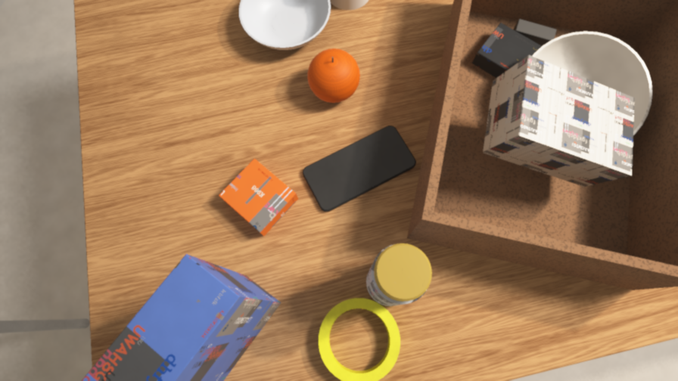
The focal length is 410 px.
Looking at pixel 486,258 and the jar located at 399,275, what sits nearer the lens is the jar located at 399,275.
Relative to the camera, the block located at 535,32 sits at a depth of 62.1 cm.
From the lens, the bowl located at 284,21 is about 66.5 cm away.
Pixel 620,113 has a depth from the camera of 48.5 cm.
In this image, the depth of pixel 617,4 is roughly 58.7 cm.
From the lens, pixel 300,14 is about 66.8 cm away.
